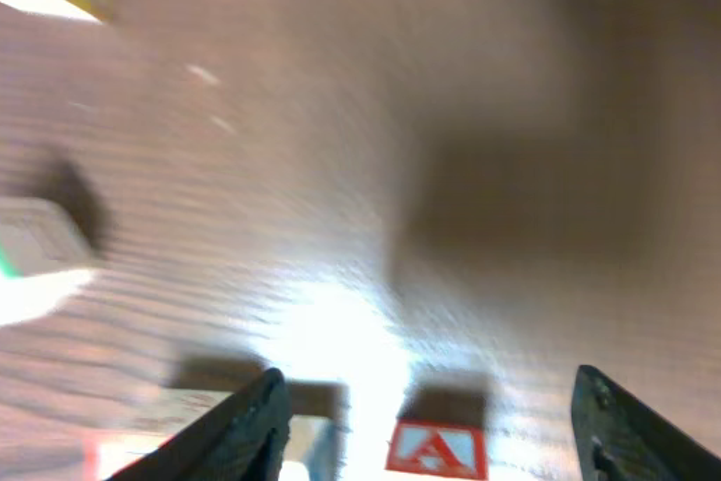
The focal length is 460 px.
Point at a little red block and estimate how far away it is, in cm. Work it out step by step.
Position in the image: (433, 448)
Opposite edges: (391, 444), (486, 455)
Apparent size = sqrt((486 - 391)^2 + (455 - 444)^2) = 96 px
Actual size ≈ 2.8 cm
Depth = focal length * actual size / apparent size = 460 * 2.8 / 96 = 13.4 cm
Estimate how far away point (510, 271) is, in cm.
14.4
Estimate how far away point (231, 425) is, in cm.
7.0
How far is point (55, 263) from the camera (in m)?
0.140
